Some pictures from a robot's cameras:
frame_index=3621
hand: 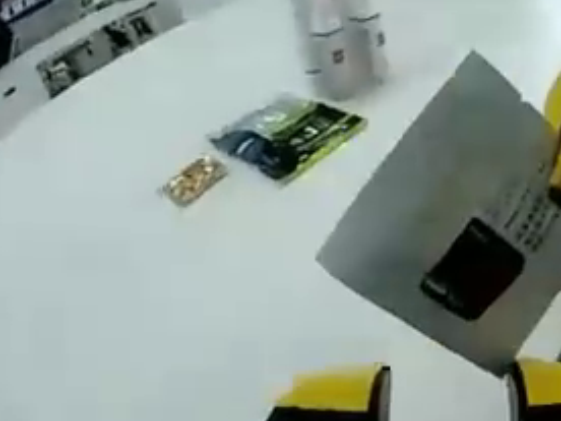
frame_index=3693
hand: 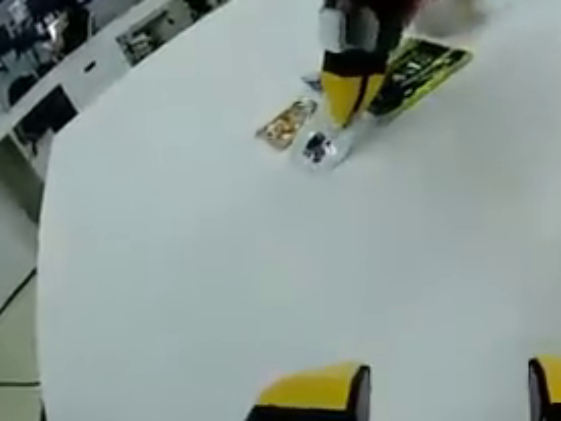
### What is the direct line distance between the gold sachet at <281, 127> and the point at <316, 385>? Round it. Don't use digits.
thirteen inches

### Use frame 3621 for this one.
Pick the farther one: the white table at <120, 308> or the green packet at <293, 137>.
the green packet

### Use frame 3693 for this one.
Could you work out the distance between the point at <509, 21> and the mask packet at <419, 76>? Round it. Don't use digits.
five inches

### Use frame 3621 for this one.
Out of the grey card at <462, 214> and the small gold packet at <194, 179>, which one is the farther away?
the small gold packet

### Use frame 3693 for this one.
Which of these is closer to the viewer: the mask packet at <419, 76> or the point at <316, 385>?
the point at <316, 385>

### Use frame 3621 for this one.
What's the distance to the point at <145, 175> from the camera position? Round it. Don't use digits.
eighteen inches

